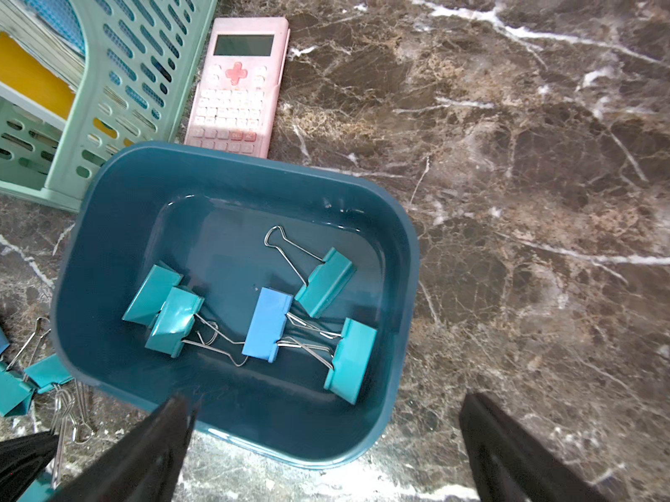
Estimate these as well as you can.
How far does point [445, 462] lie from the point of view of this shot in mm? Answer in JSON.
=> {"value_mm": 211}
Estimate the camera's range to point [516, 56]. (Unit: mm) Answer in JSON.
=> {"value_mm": 250}
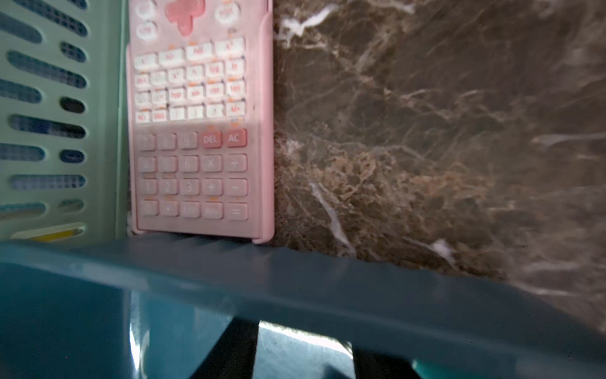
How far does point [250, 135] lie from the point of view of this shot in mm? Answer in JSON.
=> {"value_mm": 97}
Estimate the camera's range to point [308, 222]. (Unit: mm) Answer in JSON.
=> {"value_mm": 108}
